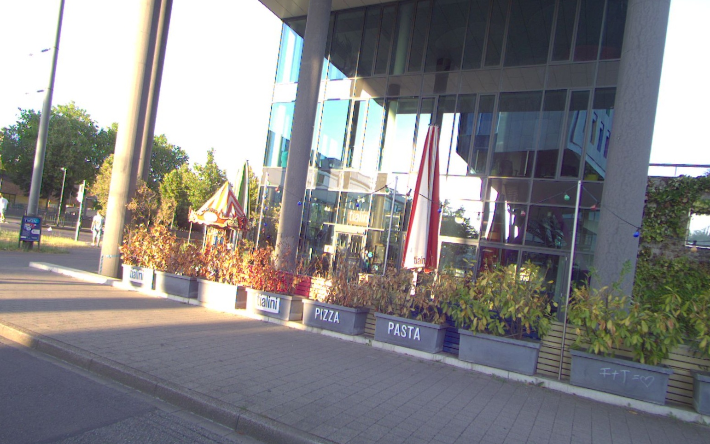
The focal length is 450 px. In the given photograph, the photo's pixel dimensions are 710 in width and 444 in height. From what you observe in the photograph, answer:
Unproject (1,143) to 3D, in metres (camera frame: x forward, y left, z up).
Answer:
(58.53, 46.85, 9.99)

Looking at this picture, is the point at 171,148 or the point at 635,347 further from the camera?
the point at 171,148

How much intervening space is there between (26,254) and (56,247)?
5.08m

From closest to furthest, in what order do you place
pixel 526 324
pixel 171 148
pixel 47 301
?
pixel 526 324, pixel 47 301, pixel 171 148

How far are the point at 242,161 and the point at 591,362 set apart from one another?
488 inches

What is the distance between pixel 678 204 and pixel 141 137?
18.0 metres

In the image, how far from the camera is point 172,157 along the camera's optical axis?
74.6 metres

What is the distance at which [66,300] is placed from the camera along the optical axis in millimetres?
7345

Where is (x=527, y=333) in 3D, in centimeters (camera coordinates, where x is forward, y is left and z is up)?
(629, -236, -148)

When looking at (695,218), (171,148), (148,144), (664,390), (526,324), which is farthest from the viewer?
(171,148)

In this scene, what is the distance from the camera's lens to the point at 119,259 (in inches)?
442

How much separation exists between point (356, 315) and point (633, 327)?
364 cm

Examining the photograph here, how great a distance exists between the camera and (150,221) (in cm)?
1171

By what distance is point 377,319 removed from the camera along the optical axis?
691 centimetres

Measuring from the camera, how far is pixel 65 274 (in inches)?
422

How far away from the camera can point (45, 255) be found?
15.9 metres

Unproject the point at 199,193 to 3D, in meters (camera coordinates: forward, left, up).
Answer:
(30.45, 10.55, 1.85)

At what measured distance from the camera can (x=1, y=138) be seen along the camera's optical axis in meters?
59.2

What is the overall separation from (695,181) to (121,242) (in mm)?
18927

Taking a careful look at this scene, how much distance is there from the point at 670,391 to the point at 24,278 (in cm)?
1145

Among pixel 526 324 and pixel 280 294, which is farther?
pixel 280 294

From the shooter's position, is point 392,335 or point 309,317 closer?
point 392,335

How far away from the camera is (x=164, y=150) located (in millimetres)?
72861
